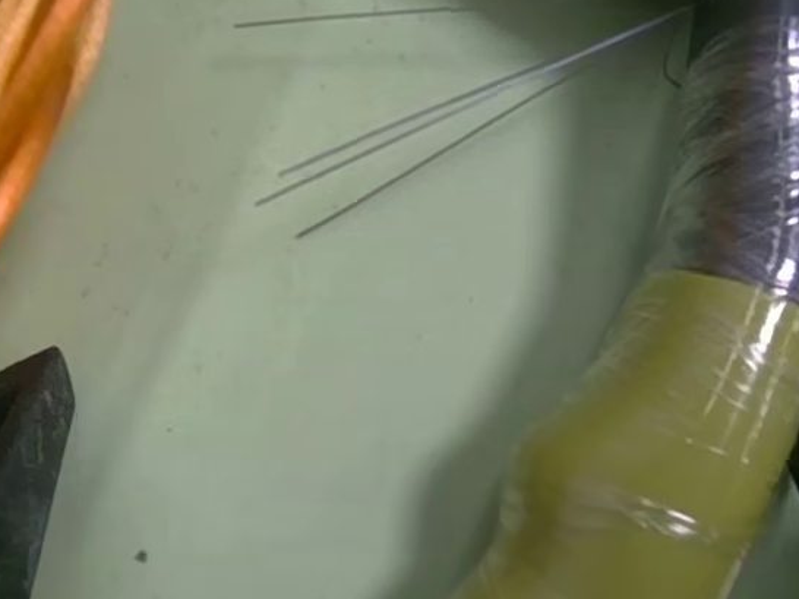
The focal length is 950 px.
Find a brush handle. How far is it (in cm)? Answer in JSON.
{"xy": [593, 585], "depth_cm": 9.9}
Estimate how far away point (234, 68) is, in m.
0.13
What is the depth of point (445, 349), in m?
0.13
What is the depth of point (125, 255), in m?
0.12
